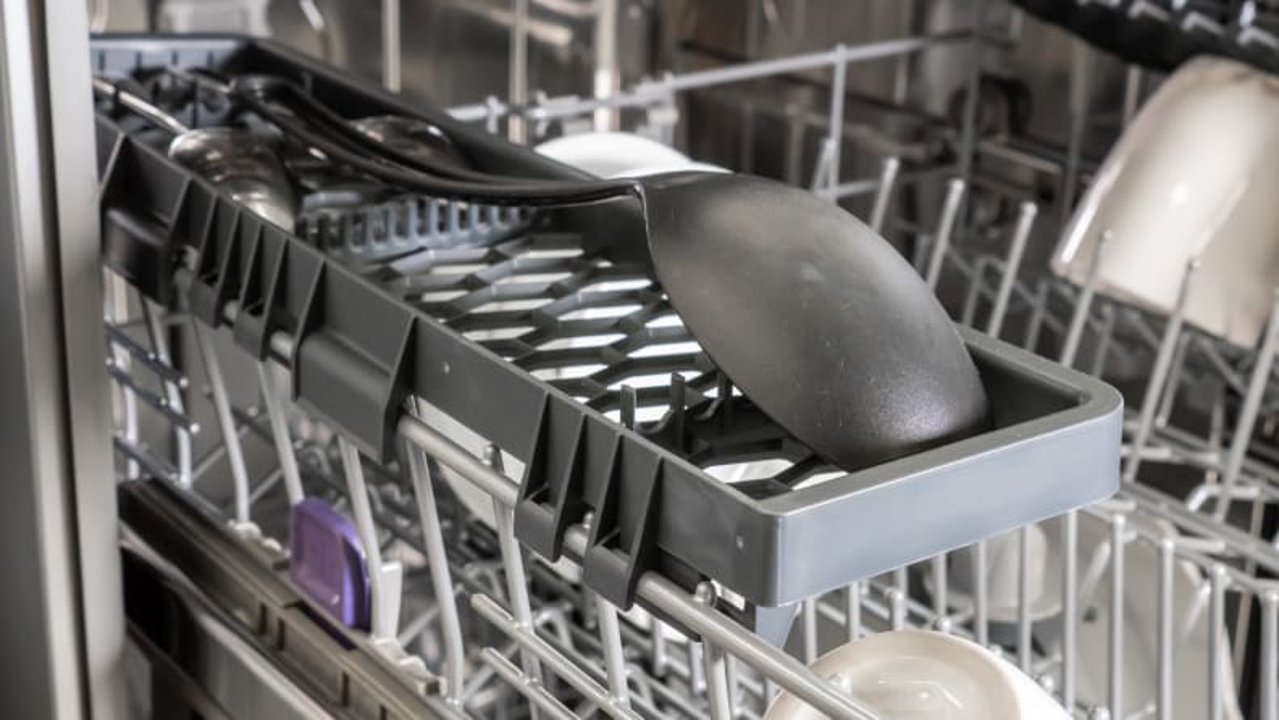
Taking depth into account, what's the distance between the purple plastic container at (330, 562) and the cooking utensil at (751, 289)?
9.9 in
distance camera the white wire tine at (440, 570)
35.9 in
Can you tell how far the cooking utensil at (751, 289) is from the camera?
31.4 in
